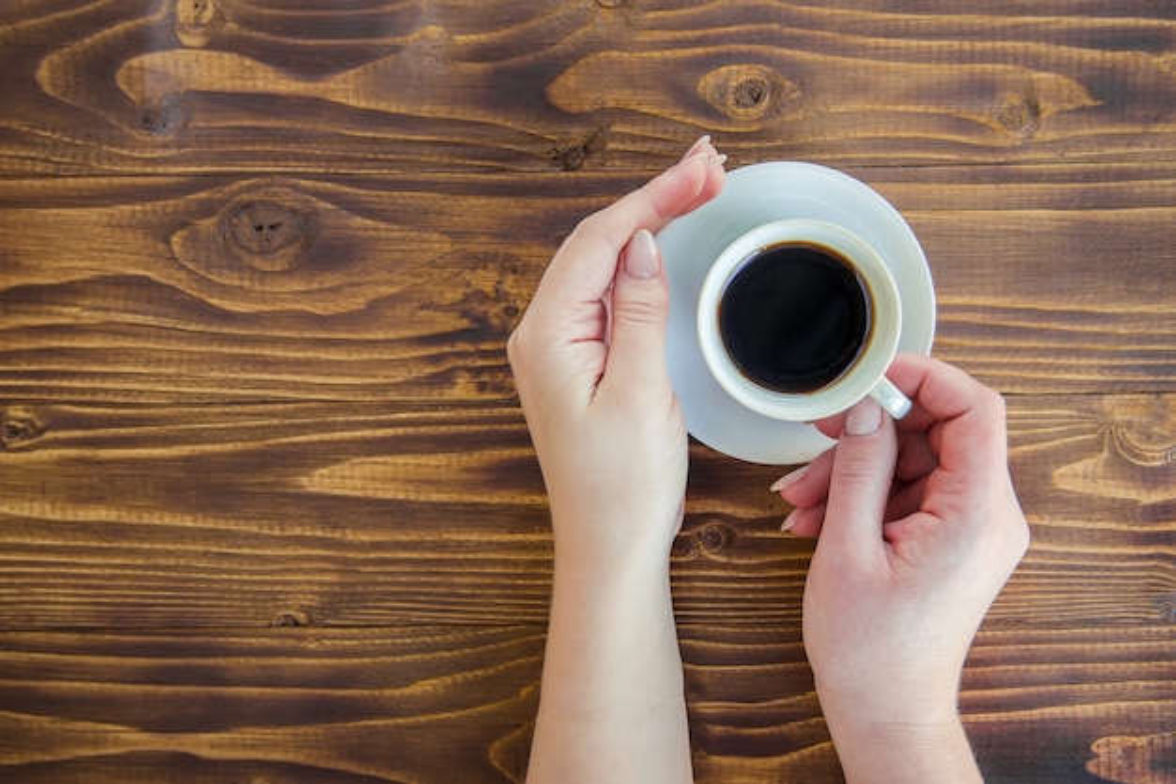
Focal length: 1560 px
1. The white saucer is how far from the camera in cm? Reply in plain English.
It's about 71.1 cm away.
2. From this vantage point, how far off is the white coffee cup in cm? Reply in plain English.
70.5 cm or so.
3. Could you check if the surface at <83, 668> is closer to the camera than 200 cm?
yes
